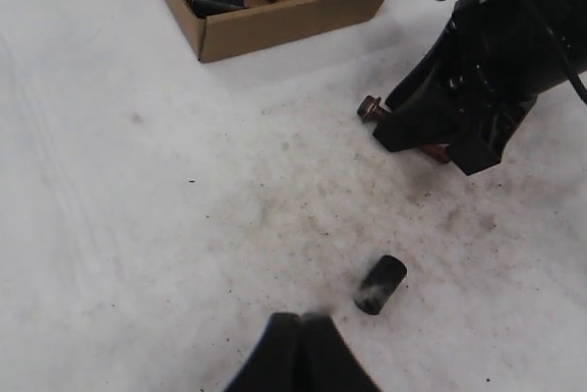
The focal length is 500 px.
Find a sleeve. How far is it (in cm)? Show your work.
Pixel: (380, 284)
Opposite edges: (361, 310), (397, 260)
Size in pixels = √((397 - 361)² + (310 - 260)²) = 62 px
True size ≈ 3.7 cm
Depth = focal length · true size / size in pixels = 500 · 3.7 / 62 = 29.8 cm
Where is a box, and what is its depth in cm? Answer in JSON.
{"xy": [289, 21], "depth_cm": 35.1}
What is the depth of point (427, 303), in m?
0.311
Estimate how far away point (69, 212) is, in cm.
28.2
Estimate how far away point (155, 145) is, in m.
0.312
